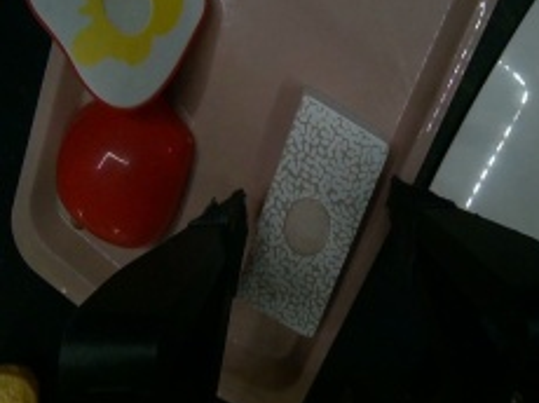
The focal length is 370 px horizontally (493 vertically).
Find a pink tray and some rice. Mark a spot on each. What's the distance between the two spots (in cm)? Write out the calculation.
Pink tray: pixel (422, 24), depth ≈ 16.2 cm
Rice: pixel (319, 216), depth ≈ 15.7 cm
Gap in the image plane ≈ 7.8 cm
Depth gap = 16.2 - 15.7 = 0.5 cm
Total distance = √(gap in the image plane² + depth gap²) = √(7.8² + 0.5²) = 7.8 cm
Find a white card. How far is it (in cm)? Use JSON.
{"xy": [521, 106], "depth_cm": 16.4}
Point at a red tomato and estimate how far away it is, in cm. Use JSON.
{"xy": [125, 172], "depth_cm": 15.5}
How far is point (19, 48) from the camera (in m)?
0.178
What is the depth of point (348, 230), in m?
0.157
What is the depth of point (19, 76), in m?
0.180
